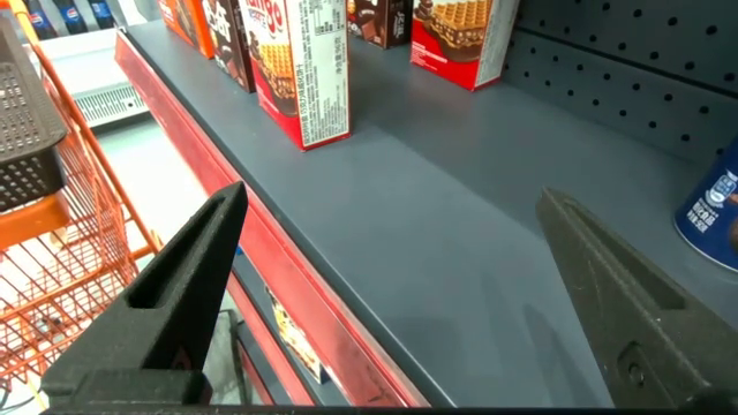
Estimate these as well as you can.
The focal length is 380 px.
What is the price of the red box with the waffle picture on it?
Can't tell from the photo.
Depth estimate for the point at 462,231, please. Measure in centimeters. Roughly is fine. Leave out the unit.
27
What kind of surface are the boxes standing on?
They are standing on a smooth, dark grey shelf.
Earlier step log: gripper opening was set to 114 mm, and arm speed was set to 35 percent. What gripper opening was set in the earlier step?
The gripper opening was set to 114 mm.
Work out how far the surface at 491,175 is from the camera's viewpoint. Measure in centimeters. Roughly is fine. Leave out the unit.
31
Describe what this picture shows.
Two dark gripper fingers reach toward a grey store shelf with a red front edge, holding several snack boxes and a blue container, with an orange shopping cart off to the left.
